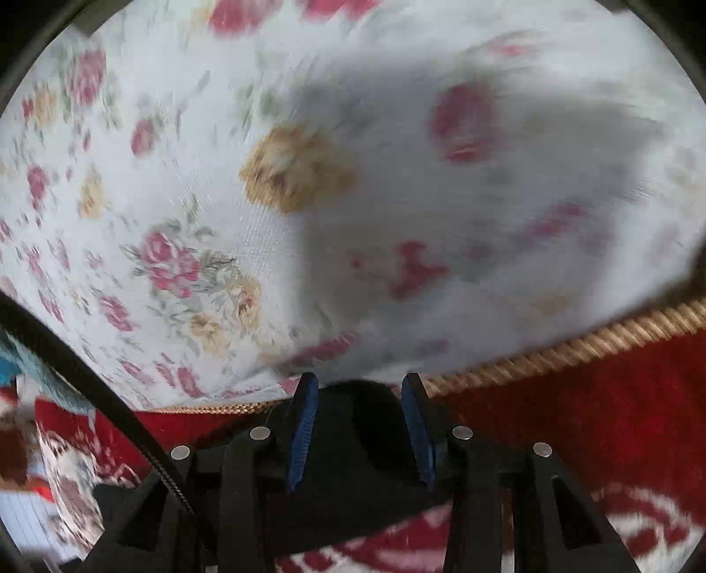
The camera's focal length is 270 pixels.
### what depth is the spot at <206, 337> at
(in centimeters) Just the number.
8.9

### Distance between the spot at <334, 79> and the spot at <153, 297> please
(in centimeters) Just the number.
9.0

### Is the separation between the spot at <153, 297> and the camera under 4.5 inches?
Yes.

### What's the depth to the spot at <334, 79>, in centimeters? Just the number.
3.8

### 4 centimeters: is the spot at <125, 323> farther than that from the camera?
Yes.

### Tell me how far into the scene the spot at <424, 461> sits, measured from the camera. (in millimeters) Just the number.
71

